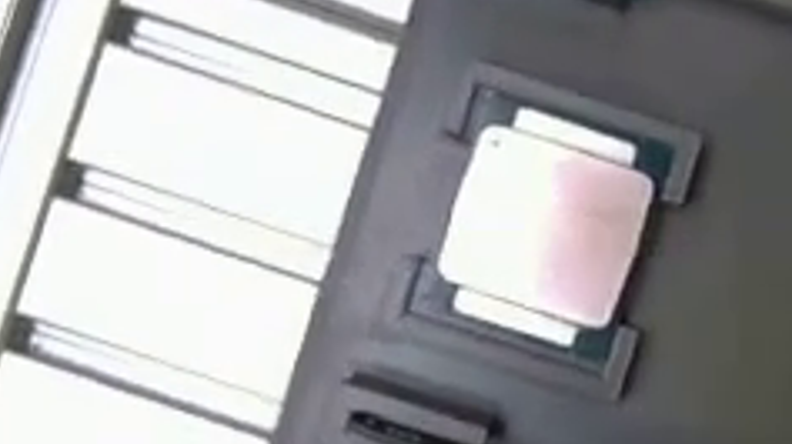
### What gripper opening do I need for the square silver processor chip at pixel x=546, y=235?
42mm

